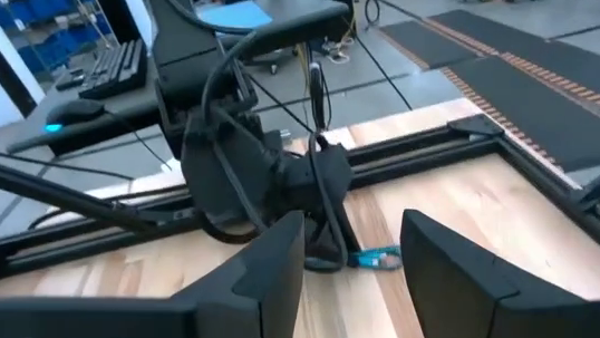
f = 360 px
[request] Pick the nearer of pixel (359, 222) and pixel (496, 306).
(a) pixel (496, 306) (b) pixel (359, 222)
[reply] (a) pixel (496, 306)
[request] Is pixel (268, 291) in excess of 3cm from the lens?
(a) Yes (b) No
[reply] (a) Yes
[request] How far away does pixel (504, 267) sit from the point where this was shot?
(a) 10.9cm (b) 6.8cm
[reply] (b) 6.8cm
